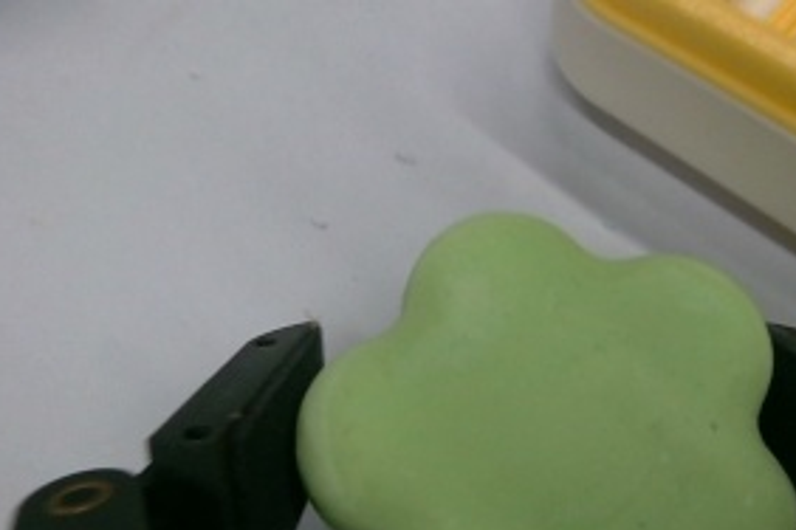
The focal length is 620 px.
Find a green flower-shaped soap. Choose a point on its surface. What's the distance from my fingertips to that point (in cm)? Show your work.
Where the fingertips would meet: pixel (530, 373), depth ~ 11.2 cm
Green flower-shaped soap: pixel (534, 455), depth ~ 6.3 cm
Ahead = object depth - fingertip depth = 6.3 - 11.2 = -4.9 cm
Right of the fingertips ~ -0.3 cm
Down from the fingertips ~ 0.6 cm
Total distance = sqrt(ahead**2 + right**2 + down**2) = sqrt((-4.9)**2 + (-0.3)**2 + 0.6**2) = 4.9 cm
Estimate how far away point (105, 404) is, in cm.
11.0
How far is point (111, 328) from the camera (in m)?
0.115
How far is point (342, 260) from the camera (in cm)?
12.0
